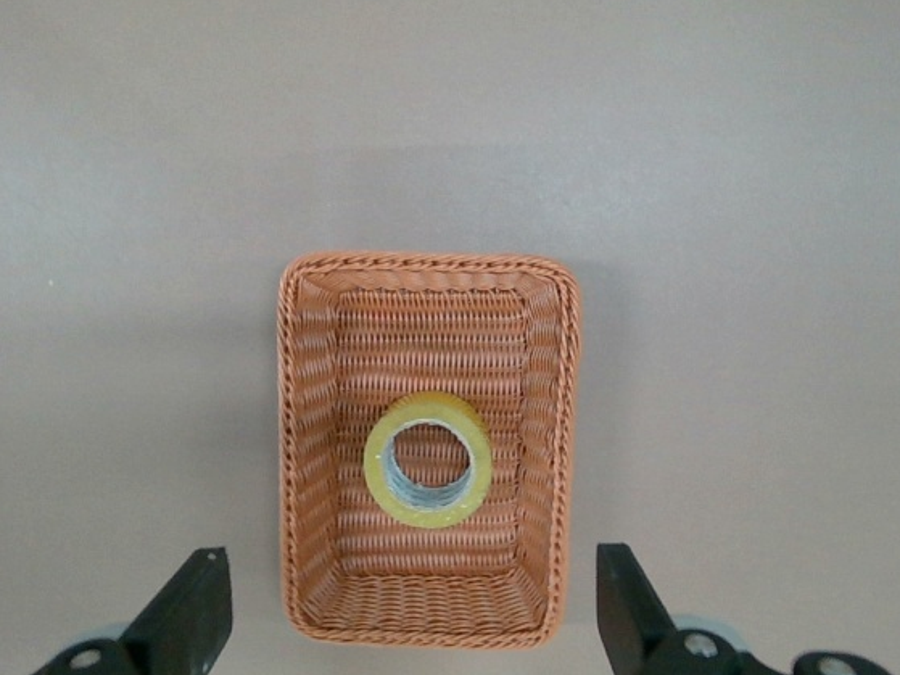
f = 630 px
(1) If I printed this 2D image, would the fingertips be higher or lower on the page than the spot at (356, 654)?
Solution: higher
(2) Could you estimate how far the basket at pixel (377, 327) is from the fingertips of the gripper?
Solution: 41.1 centimetres
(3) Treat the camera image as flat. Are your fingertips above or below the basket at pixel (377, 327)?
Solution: below
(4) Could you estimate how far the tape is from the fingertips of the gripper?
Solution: 39.2 centimetres
